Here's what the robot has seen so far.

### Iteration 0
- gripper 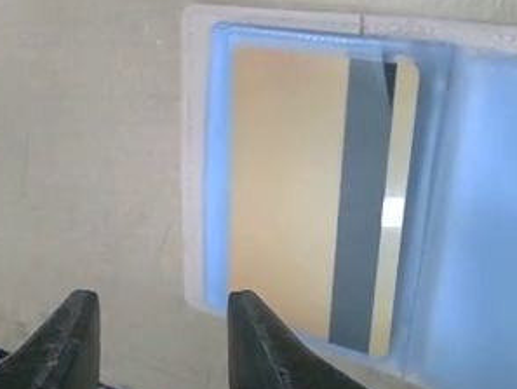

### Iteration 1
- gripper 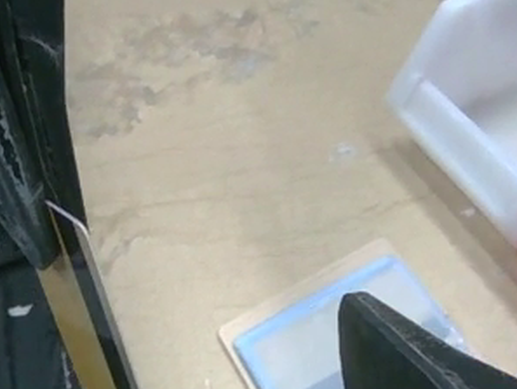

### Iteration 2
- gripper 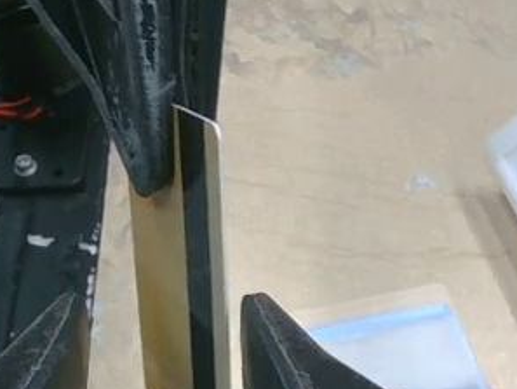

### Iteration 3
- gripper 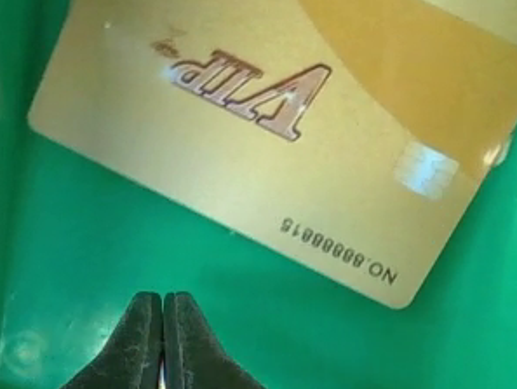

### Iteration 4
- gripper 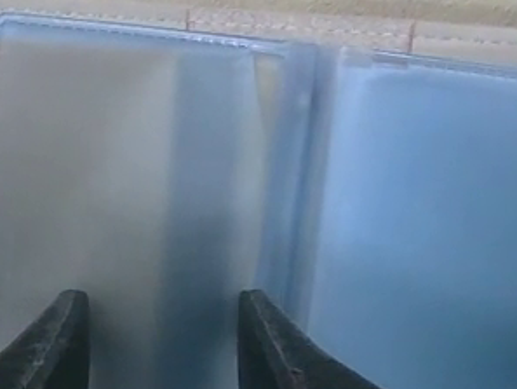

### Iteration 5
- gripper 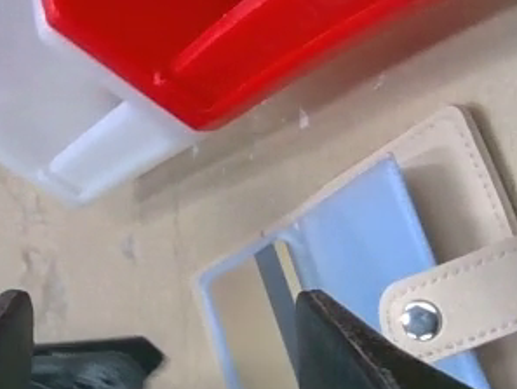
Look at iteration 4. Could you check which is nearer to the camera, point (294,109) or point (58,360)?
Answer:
point (58,360)
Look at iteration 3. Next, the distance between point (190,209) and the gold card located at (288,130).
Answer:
2.9 cm
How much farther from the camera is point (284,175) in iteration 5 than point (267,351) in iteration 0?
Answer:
17.1 cm
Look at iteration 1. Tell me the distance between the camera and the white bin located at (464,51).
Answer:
43.0 cm
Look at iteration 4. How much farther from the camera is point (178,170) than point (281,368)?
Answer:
5.2 cm
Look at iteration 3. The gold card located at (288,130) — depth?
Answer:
15.0 cm
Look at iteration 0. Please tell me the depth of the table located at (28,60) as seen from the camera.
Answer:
28.1 cm
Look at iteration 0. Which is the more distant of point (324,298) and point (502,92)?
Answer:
point (324,298)
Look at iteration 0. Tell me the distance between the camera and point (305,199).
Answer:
23.4 cm
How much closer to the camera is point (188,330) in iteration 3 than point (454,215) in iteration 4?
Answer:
4.3 cm
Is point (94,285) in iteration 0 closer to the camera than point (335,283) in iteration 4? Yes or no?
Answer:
no
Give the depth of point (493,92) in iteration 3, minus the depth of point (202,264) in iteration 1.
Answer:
-28.8 cm
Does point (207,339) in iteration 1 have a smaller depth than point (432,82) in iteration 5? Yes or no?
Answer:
no
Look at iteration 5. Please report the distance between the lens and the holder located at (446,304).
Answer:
19.2 cm
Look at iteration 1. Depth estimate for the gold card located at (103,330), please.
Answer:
18.8 cm
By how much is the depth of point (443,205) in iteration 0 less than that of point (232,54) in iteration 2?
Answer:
30.4 cm
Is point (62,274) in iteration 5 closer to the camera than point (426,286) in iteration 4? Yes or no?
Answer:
no
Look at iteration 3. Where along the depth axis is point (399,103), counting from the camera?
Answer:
14.9 cm
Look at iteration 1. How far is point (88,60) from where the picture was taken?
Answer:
57.9 cm
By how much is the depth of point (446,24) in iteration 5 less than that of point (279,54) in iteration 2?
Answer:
29.7 cm
